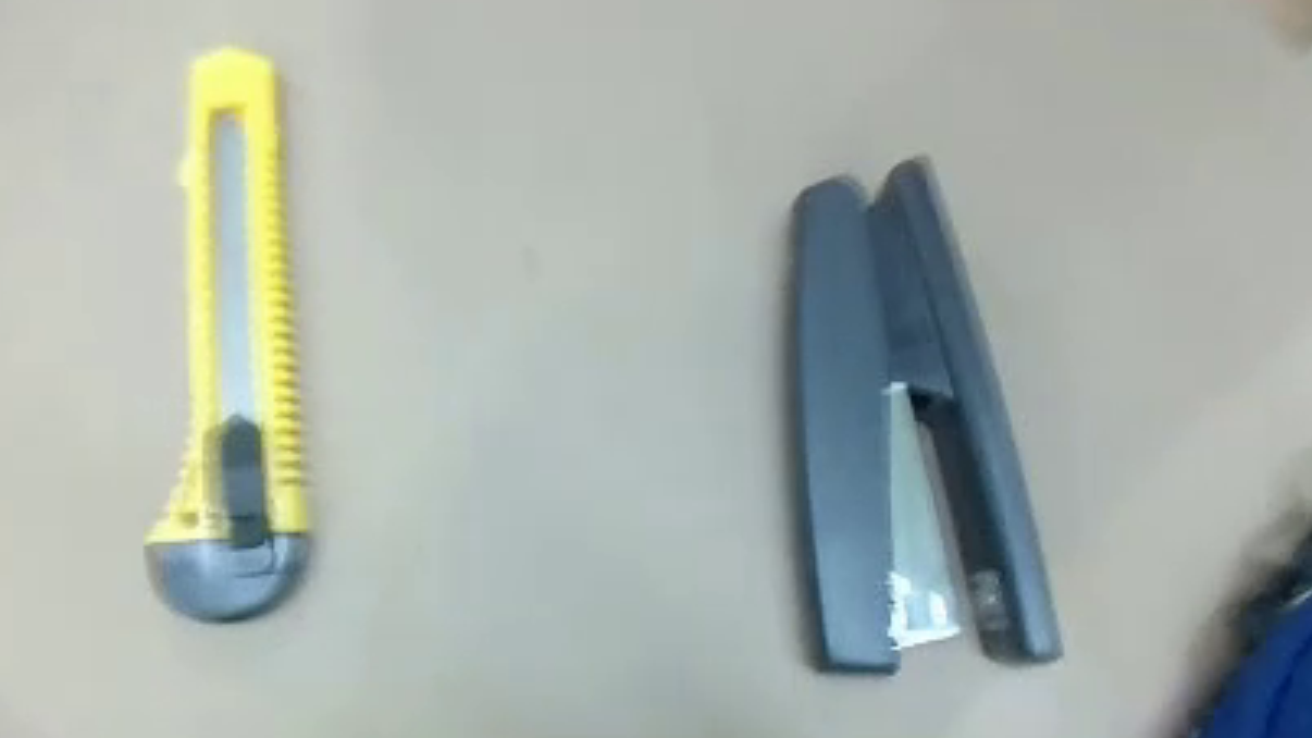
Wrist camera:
> The black stapler @ <895, 351>, length end to end?
About 4.2 inches
> If I'm looking through this camera, how far away is the black stapler @ <895, 351>?
About 10.1 inches
